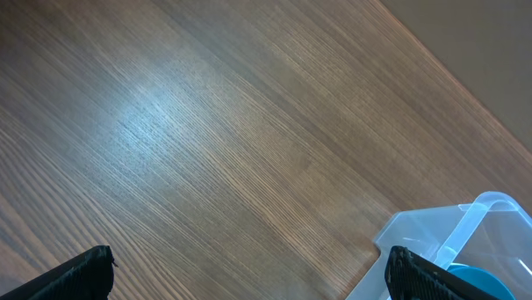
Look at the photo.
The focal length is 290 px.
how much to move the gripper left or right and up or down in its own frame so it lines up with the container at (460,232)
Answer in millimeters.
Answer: right by 191 millimeters; down by 102 millimeters
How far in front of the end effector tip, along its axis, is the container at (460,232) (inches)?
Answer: 5.2 inches
